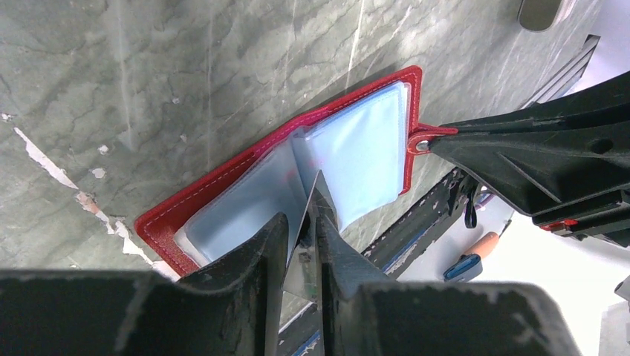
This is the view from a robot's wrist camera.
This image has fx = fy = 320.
<question>Quick one: depth of pixel x=608, y=219? Roughly is fine.</question>
<answer>~175 mm</answer>
<question>Pixel x=376, y=159 closer than pixel x=439, y=87?</question>
<answer>yes</answer>
<question>If you measured from the camera, would pixel x=561, y=149 or pixel x=125, y=178 be closer?</question>
<answer>pixel x=125, y=178</answer>
<question>Compare the depth of pixel x=70, y=327 and pixel x=350, y=156; which is closer to the camera?</question>
<answer>pixel x=70, y=327</answer>
<question>what's the real distance pixel x=350, y=156 to pixel x=608, y=219
Roughly is fine.</question>
<answer>~147 mm</answer>
